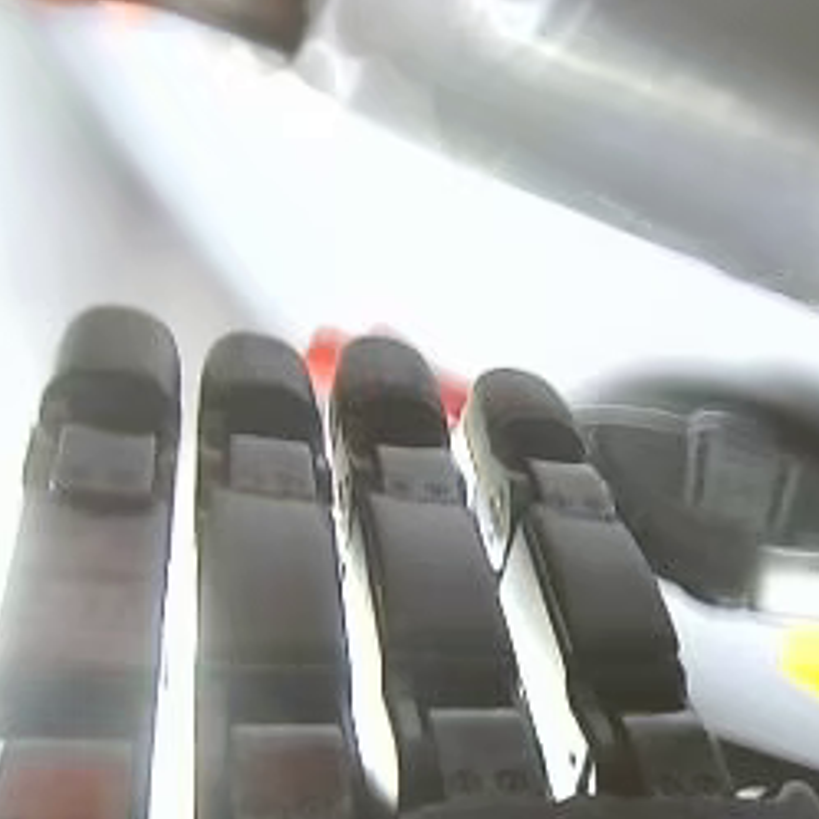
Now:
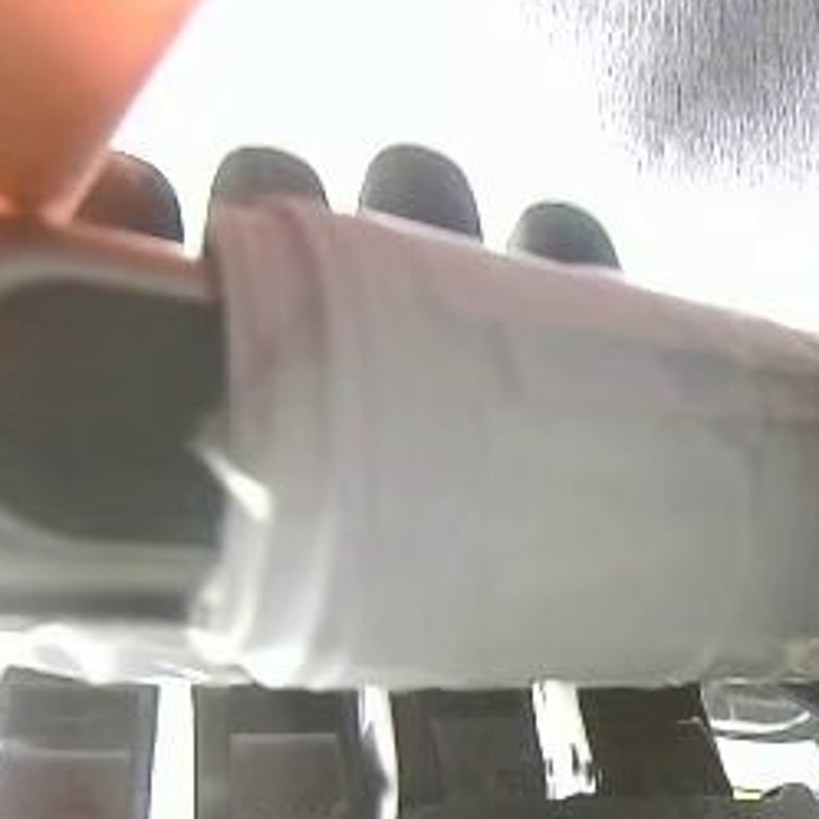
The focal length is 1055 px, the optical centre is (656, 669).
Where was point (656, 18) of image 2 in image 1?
out of view
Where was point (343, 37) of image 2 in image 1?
out of view
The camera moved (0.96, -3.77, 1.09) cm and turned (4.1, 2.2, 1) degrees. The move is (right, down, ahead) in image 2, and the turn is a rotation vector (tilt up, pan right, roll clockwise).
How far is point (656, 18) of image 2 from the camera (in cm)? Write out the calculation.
Same point in image 1: out of view, so can't triangulate
Estimated depth ≈ 14.4 cm
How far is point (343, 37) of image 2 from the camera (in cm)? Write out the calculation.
Same point in image 1: out of view, so can't triangulate
Estimated depth ≈ 16.4 cm
